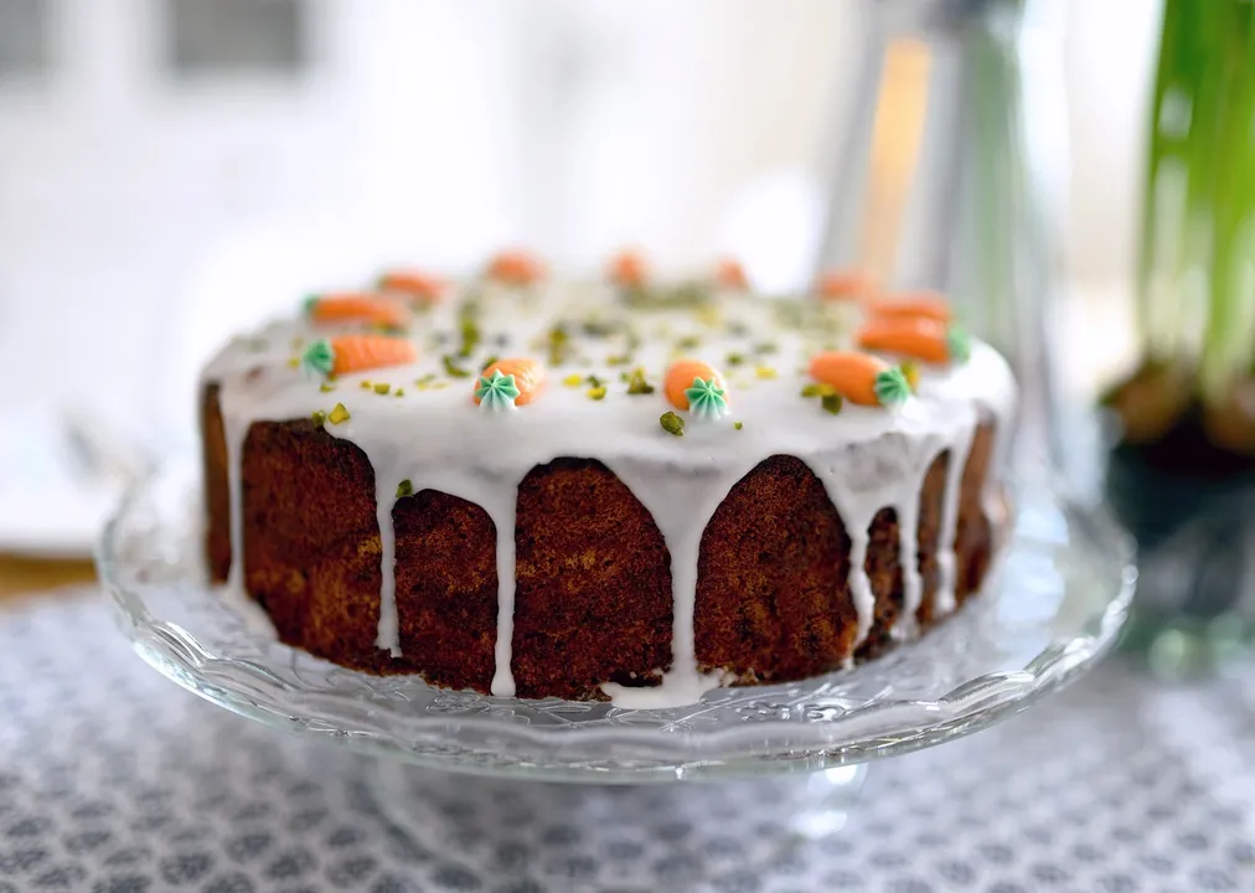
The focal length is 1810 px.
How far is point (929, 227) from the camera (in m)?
0.705
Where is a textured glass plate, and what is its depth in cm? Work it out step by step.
Pixel: (611, 741)
Opposite edges: (137, 651), (1085, 666)
Size in pixels = √((1085 − 137)² + (666 − 651)²) = 948 px
Actual size ≈ 26.3 cm
Depth = focal length × actual size ÷ size in pixels = 1810 × 26.3 ÷ 948 = 50.2 cm
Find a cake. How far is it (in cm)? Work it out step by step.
Pixel: (603, 479)
Opposite edges: (207, 479), (998, 473)
Size in pixels = √((998 − 207)² + (479 − 473)²) = 791 px
Actual size ≈ 22.7 cm
Depth = focal length × actual size ÷ size in pixels = 1810 × 22.7 ÷ 791 = 51.9 cm
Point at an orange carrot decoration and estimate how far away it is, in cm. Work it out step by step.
Pixel: (915, 337)
Opposite edges: (858, 330), (969, 345)
Size in pixels = √((969 − 858)² + (345 − 330)²) = 112 px
Actual size ≈ 3.6 cm
Depth = focal length × actual size ÷ size in pixels = 1810 × 3.6 ÷ 112 = 58.2 cm
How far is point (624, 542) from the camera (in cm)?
50.6
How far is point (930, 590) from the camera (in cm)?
55.2
